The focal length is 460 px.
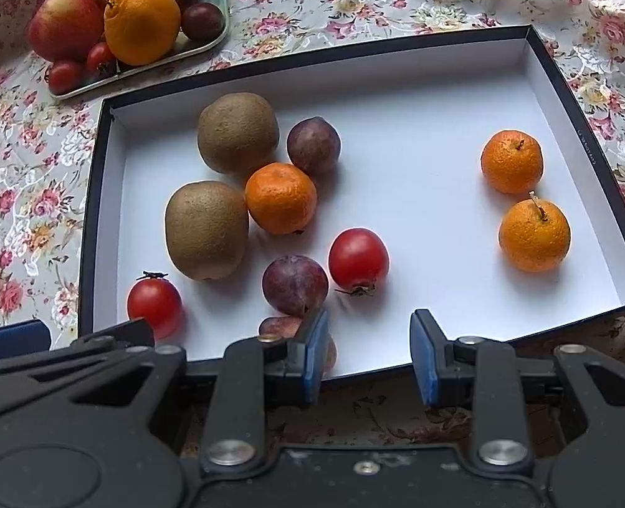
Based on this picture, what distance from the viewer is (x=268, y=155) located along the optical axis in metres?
0.29

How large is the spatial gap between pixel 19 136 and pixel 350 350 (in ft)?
1.17

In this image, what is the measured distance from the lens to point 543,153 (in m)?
0.29

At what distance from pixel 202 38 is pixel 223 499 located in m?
0.38

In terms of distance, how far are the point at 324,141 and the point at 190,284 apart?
0.12m

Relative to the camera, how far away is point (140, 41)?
0.33m

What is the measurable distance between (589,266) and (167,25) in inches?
14.27

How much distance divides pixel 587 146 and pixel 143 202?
0.30 m

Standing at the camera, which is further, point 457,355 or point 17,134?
point 17,134

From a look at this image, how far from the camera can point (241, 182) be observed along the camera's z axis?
305 mm

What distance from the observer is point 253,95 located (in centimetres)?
28.6

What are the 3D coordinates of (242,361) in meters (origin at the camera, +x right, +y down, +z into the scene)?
(-0.014, 0.021, 0.088)

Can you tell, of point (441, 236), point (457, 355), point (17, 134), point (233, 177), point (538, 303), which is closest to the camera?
point (457, 355)

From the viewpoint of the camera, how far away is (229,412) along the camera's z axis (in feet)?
0.23

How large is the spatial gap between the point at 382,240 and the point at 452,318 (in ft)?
0.21

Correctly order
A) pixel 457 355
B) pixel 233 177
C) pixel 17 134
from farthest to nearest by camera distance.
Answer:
1. pixel 17 134
2. pixel 233 177
3. pixel 457 355

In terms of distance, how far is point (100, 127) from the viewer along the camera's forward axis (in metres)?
0.30

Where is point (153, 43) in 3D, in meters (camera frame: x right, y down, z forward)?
(-0.135, -0.167, 0.339)

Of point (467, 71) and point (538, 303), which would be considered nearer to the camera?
point (538, 303)

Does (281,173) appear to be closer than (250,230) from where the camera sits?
Yes

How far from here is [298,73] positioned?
308mm

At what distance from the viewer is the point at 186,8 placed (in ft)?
1.24

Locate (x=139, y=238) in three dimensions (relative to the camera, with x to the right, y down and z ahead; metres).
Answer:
(-0.118, -0.009, 0.302)
